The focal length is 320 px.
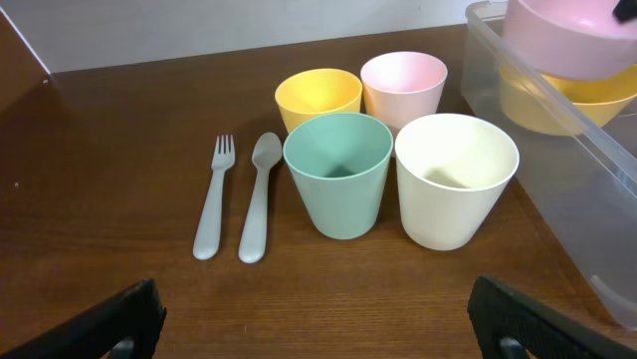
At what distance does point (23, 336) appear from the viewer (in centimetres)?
24.6

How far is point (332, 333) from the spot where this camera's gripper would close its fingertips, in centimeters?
14.5

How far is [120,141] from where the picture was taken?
42.4cm

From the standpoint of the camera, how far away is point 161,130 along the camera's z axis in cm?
42.9

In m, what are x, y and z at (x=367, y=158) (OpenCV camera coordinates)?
(0.039, -0.019, 0.267)

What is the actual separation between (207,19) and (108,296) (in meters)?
0.476

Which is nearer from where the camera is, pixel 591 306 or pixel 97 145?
pixel 591 306

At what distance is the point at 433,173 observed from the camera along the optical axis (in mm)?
268

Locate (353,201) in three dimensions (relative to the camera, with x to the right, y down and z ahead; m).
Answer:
(0.024, 0.015, 0.226)

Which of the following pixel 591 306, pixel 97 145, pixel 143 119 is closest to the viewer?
pixel 591 306

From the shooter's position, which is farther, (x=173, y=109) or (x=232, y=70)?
(x=232, y=70)

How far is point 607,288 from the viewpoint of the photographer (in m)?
0.204

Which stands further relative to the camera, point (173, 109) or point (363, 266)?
point (173, 109)

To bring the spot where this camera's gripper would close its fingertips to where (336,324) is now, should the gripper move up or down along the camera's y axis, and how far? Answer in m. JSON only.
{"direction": "down", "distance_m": 0.066}

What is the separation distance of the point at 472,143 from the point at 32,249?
407mm

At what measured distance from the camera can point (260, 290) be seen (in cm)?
25.0

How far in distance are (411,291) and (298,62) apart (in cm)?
40.9

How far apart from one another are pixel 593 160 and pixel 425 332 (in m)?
0.148

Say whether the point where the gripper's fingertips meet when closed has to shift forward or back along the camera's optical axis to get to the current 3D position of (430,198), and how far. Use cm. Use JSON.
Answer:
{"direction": "forward", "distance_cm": 10.8}

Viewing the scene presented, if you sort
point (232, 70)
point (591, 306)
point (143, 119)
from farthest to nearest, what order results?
point (232, 70), point (143, 119), point (591, 306)

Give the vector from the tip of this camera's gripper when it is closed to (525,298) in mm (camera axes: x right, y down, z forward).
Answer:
(50, -6, -19)

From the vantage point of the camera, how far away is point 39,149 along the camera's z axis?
0.435 m

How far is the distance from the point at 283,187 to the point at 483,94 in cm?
22.9

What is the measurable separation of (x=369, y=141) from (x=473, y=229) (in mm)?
100

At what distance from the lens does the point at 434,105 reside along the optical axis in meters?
0.287

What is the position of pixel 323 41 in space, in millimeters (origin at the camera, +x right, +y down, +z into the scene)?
(7, -245, 569)

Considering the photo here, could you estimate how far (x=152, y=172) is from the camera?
36.9 centimetres
